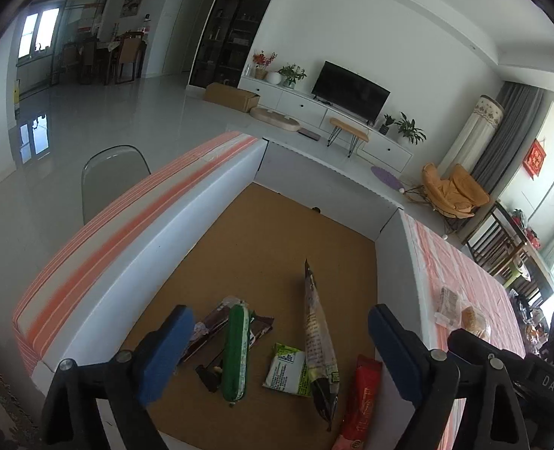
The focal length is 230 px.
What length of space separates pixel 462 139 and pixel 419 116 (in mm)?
629

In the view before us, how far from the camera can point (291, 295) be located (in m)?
0.29

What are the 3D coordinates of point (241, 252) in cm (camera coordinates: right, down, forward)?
(-4.8, 3.7, 31.5)

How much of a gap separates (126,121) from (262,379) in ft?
7.93

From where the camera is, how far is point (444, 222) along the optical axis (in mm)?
2237

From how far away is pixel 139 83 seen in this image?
8.839ft

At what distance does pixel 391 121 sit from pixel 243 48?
2111mm

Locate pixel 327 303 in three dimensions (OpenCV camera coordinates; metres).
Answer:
(0.069, 0.107, 0.299)

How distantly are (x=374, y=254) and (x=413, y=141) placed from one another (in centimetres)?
280.0

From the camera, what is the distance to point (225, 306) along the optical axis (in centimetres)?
24.0

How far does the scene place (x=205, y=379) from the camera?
17.5 cm

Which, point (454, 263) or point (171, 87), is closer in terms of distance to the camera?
point (454, 263)

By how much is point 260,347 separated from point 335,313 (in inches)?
4.66

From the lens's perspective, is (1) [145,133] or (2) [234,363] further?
(1) [145,133]

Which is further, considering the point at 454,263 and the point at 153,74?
the point at 153,74

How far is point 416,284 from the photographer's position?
24.7 cm

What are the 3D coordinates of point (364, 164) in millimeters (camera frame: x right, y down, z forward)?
(1022, -732, 2557)

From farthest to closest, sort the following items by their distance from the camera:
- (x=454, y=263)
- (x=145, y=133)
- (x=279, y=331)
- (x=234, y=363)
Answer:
(x=145, y=133), (x=454, y=263), (x=279, y=331), (x=234, y=363)

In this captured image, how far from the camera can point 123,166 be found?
0.64 m

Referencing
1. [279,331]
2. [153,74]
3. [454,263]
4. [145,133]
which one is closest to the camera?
[279,331]

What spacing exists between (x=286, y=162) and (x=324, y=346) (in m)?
0.33

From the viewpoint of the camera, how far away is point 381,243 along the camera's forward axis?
414mm

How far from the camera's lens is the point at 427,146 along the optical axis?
2.44 m
